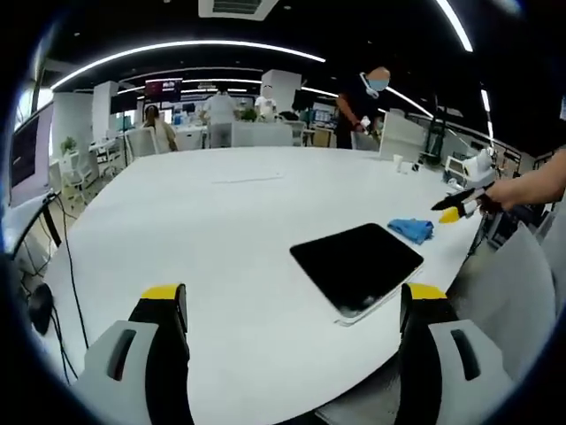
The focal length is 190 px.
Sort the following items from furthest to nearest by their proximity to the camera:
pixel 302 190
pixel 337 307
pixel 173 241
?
pixel 302 190 → pixel 173 241 → pixel 337 307

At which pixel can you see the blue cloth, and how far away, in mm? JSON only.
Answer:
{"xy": [413, 228], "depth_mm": 384}

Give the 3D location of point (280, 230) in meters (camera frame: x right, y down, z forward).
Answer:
(-0.022, 0.044, 0.382)

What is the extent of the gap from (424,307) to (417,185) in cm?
99.6

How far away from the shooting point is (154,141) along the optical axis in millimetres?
1458

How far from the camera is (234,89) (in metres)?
4.40

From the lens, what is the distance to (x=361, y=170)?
0.93 metres

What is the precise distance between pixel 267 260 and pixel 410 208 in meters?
0.52

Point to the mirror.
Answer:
[358,264]

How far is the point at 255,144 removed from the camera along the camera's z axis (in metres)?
1.26

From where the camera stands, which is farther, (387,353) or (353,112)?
(353,112)

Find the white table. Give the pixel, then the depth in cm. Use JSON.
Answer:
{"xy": [195, 230], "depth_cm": 35.3}

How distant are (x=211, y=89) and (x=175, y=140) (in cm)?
351.0

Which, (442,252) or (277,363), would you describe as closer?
(277,363)

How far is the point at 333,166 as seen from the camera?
93.8 cm

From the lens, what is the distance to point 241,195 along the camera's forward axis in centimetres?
52.3

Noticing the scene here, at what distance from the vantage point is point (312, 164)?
931 millimetres

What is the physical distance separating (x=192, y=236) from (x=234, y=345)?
0.24m

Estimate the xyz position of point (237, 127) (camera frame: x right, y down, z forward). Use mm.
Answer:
(-370, -563, 1164)

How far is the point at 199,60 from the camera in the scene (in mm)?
3261
